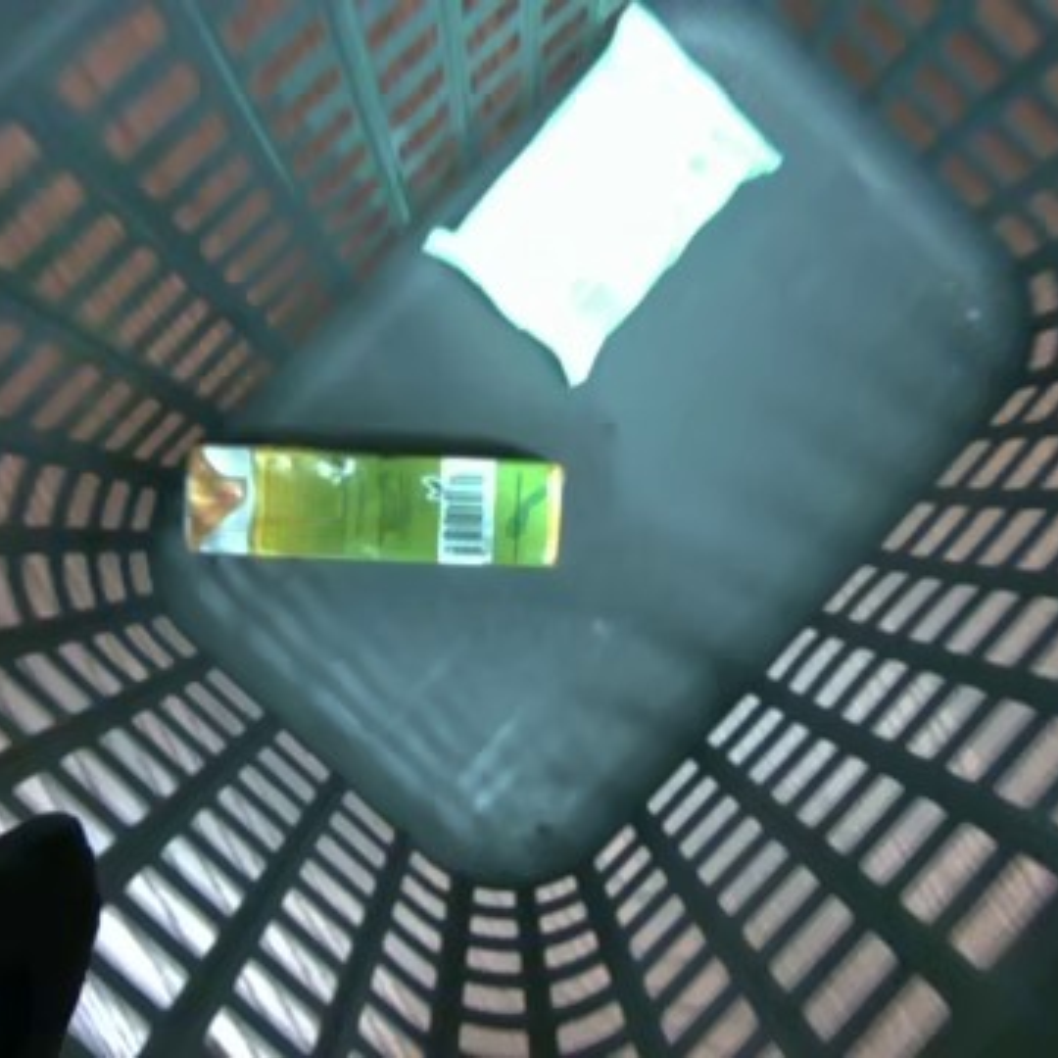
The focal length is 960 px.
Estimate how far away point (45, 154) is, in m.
0.201
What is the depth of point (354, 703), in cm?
39.7
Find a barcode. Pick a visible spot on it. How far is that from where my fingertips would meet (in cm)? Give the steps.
Where the fingertips would meet: at (571, 869), depth ≈ 9.5 cm
Barcode: at (468, 474), depth ≈ 34.7 cm
Forward = object depth - fingertip depth = 34.7 - 9.5 = 25.2 cm
Right of the fingertips ≈ -4.0 cm
Down from the fingertips ≈ -5.4 cm
Straight-line distance = sqrt(forward^2 + right^2 + down^2) = sqrt(25.2^2 + (-4.0)^2 + (-5.4)^2) = 26.1 cm
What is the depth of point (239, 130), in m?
0.249
